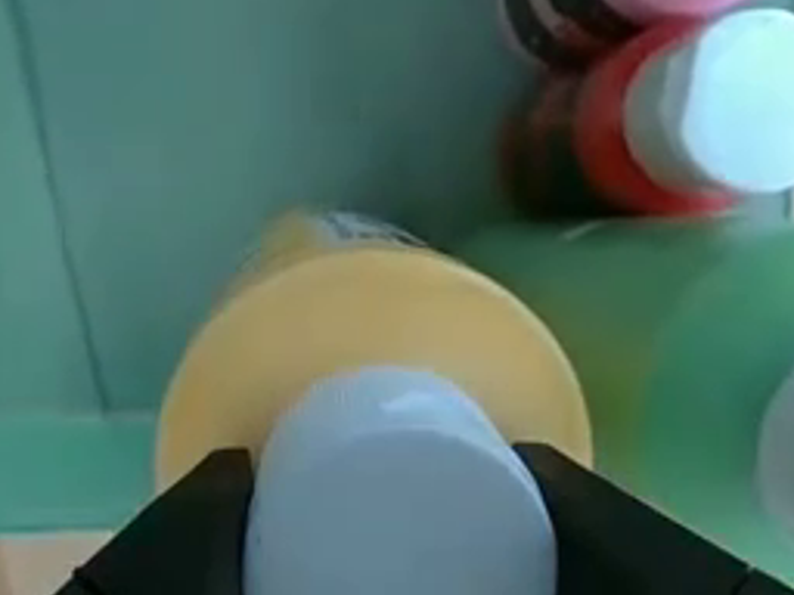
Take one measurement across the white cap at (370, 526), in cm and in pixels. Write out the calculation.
Real size ≈ 2.6 cm
Endpoints: (254, 489), (552, 585)
Size in pixels = √((552 - 254)² + (585 - 489)²) = 313 px
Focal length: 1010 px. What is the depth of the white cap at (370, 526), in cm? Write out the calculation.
Distance = focal length · real size / size in pixels = 1010 · 2.6 / 313 = 8.4 cm
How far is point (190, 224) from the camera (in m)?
0.244
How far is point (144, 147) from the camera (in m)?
0.241
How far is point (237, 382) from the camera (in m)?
0.105
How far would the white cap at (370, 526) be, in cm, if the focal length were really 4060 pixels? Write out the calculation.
Distance = focal length · real size / size in pixels = 4060 · 2.6 / 313 = 33.7 cm
